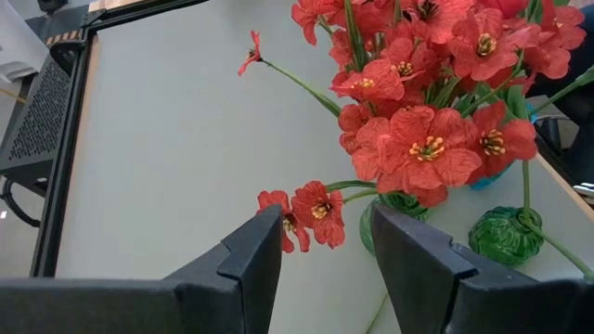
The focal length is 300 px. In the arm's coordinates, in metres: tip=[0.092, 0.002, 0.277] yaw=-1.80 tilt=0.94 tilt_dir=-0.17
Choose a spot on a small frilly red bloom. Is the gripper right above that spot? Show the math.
Small frilly red bloom: at (316, 212)
Spot straight below the gripper: (328, 324)
Gap right in the image: about -0.005 m
Gap up in the image: about 0.015 m
Image right, in the arm's axes = (cos(yaw), sin(yaw)) = (cos(-1.80), sin(-1.80)) = (-0.227, -0.974)
Image up, in the arm's axes = (-sin(yaw), cos(yaw)) = (0.974, -0.227)
Move = gap right * image right + gap up * image up = -0.005 * (-0.227, -0.974) + 0.015 * (0.974, -0.227) = (0.016, 0.001) m
Goal = tip + move = (0.092, 0.002) + (0.016, 0.001) = (0.108, 0.003) m
Distance to move = sqrt(0.016^2 + 0.001^2) = 0.016 m
Lined up (within 0.02 m)? 0.016 < 0.02, so yes
